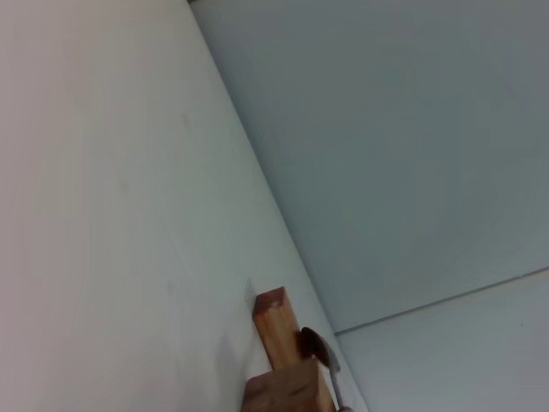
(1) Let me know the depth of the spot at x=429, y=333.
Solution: 67.5 cm
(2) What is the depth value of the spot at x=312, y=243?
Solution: 59.6 cm
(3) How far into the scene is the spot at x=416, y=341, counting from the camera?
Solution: 68.1 cm
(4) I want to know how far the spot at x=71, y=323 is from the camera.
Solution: 11.6 cm
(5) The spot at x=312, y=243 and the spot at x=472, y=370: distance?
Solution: 29.2 cm
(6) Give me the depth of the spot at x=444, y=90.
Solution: 51.7 cm
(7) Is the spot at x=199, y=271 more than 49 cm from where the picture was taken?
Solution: no
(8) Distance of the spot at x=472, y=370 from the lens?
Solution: 71.5 cm
